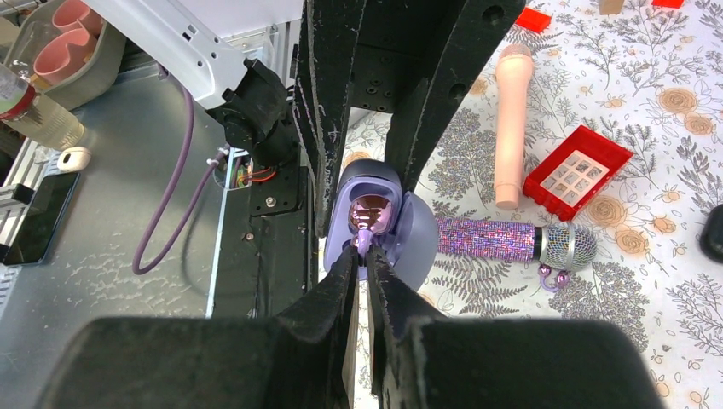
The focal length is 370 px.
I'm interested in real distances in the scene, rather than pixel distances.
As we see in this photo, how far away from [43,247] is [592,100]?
0.823m

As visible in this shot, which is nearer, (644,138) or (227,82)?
(227,82)

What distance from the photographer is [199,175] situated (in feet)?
1.861

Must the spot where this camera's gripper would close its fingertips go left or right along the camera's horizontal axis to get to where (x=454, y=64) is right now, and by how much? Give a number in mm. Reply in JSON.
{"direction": "right", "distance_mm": 37}

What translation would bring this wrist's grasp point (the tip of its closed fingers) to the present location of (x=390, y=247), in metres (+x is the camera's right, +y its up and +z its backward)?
(0.011, 0.003, 0.000)

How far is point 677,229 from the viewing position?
0.382 meters

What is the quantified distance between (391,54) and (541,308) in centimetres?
32.0

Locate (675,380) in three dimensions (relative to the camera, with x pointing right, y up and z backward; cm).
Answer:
(27.8, -15.4, -32.7)

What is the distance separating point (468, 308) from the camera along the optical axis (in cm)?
39.4

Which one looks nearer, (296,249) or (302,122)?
(302,122)

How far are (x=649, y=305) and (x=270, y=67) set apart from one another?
24.53 inches

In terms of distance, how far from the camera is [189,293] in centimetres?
47.5

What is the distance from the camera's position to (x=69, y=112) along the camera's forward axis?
65.8 cm

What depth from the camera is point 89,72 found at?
0.666m

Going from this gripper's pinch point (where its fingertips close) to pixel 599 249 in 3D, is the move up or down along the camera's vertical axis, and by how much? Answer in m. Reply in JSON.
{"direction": "down", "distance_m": 0.025}

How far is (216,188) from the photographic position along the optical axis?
0.548 metres

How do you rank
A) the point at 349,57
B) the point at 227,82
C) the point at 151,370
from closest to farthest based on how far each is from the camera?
1. the point at 151,370
2. the point at 349,57
3. the point at 227,82

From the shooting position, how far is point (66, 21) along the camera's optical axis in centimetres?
77.4

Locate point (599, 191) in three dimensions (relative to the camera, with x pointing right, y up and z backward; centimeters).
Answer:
(26.0, 1.9, -40.4)

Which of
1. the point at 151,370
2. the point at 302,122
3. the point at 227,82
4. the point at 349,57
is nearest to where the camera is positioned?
the point at 151,370

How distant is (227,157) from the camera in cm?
57.2

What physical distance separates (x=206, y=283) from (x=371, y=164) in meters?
0.399

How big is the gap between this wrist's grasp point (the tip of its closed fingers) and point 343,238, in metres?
0.018

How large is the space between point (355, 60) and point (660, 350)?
38.1 cm

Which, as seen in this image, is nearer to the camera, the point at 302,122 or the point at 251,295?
the point at 302,122

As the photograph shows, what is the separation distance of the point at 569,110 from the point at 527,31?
160 mm

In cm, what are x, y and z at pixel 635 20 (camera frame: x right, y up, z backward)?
(38.4, 26.7, -51.7)
